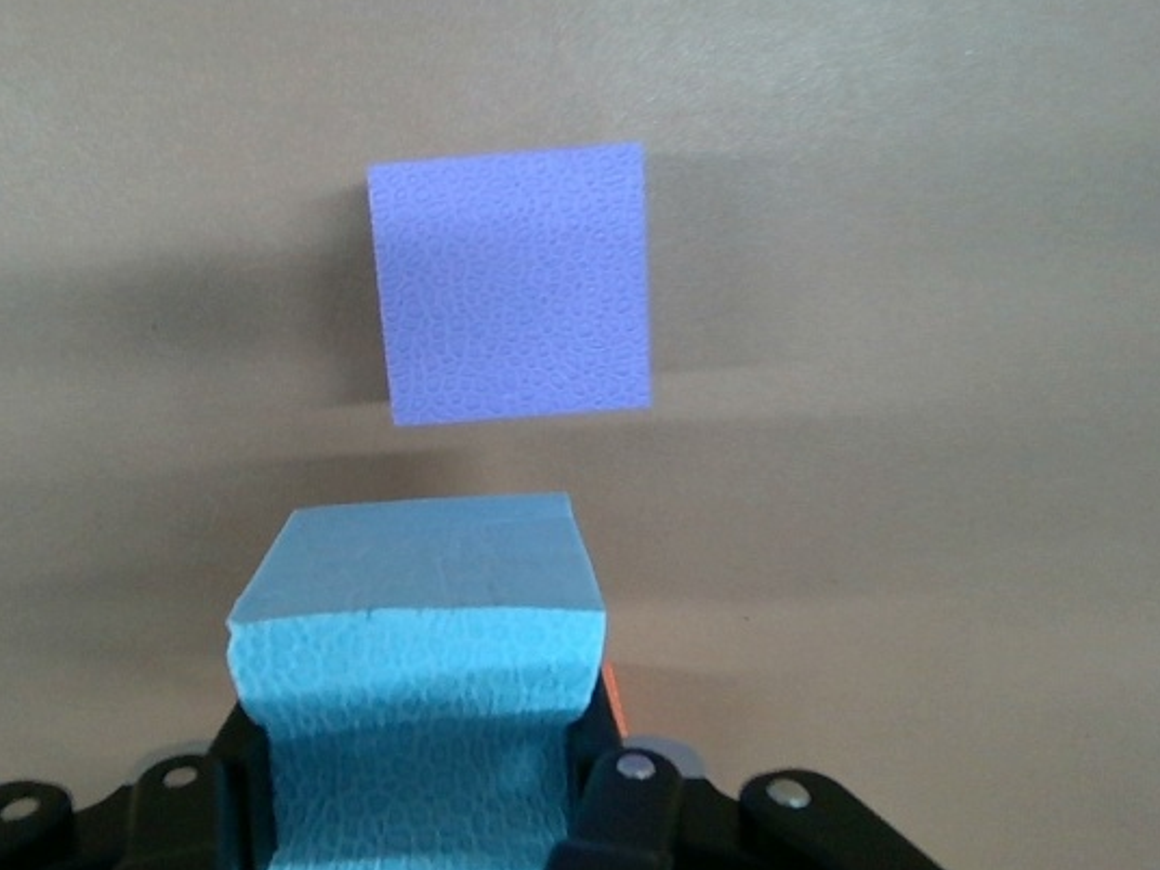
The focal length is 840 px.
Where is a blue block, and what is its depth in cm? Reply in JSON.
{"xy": [416, 656], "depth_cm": 13.8}
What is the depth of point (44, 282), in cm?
24.9
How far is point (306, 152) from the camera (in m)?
0.24
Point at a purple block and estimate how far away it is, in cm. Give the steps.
Pixel: (511, 262)
Edges: (382, 296), (645, 274)
Size in pixels = √((645 - 382)² + (296 - 274)²) = 264 px
Actual size ≈ 5.7 cm
Depth = focal length × actual size / size in pixels = 840 × 5.7 / 264 = 18.1 cm
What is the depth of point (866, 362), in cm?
24.9
